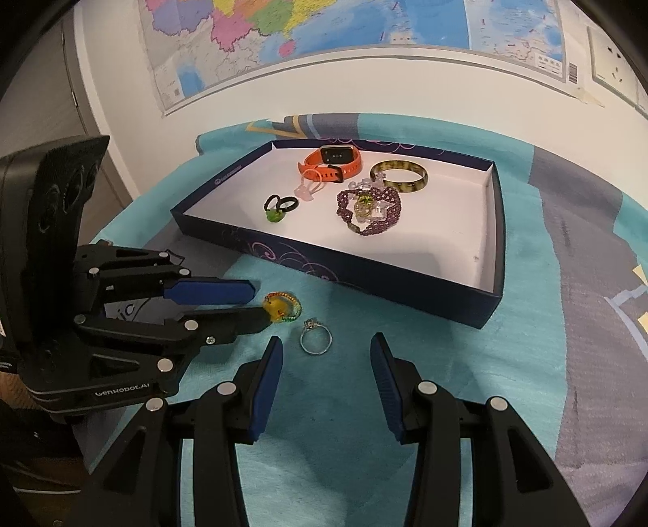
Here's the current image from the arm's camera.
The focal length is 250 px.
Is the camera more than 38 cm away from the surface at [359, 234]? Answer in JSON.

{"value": false}

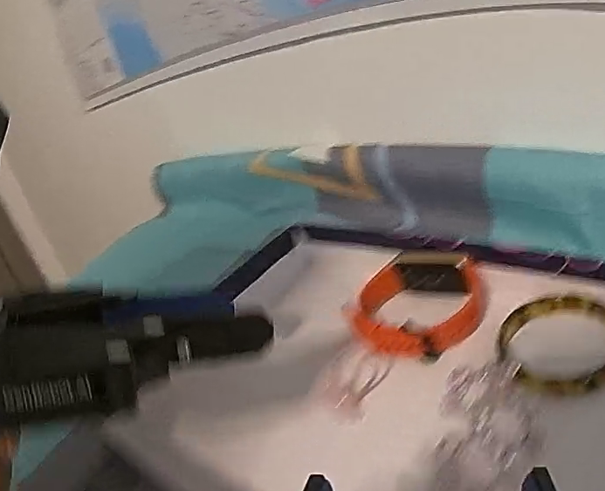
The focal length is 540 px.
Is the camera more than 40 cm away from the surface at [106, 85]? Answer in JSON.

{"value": true}

